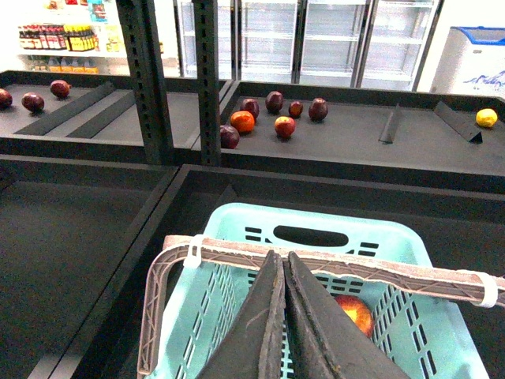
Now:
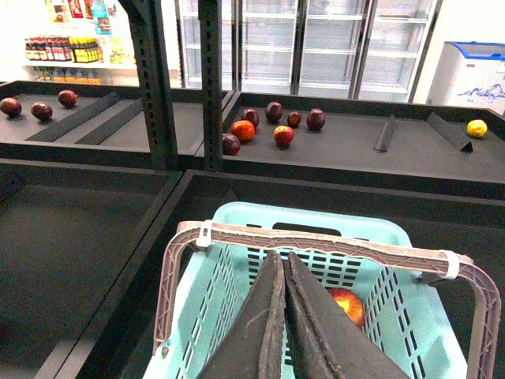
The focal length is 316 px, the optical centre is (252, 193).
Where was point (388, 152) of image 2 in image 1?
[394, 144]
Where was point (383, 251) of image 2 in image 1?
[405, 274]
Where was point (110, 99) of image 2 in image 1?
[105, 90]
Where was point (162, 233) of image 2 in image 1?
[156, 234]
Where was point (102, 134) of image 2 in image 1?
[95, 127]
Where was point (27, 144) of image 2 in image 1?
[16, 137]
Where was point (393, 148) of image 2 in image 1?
[399, 139]
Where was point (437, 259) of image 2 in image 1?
[470, 284]
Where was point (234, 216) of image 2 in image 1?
[232, 218]
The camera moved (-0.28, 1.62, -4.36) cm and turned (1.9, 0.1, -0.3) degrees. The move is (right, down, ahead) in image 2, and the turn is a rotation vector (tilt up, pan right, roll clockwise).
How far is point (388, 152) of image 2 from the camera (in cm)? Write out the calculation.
Match in image 1: (394, 144)
Lens distortion: small
Corrected for the turn = (394, 144) rotated by (-1.9, -0.1, 0.3) degrees = (393, 155)
Parallax in x = 393 - 388 = 5 px, too small to triangulate
Depth ≈ 116.1 cm
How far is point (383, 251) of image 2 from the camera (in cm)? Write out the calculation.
Match in image 1: (405, 274)
Lens distortion: small
Corrected for the turn = (405, 274) rotated by (-1.9, -0.1, 0.3) degrees = (405, 286)
Parallax in y = 286 - 251 = 35 px
Pixels from centre = 286 - 193 = 93 px
Depth = (focal length * move down - pixels from centre * move ahead) / parallax = (316 * 1.62 - 93 * (-4.36)) / 35 = (511.92 - (-405.48)) / 35 = 917.4 / 35 = 26.2 cm
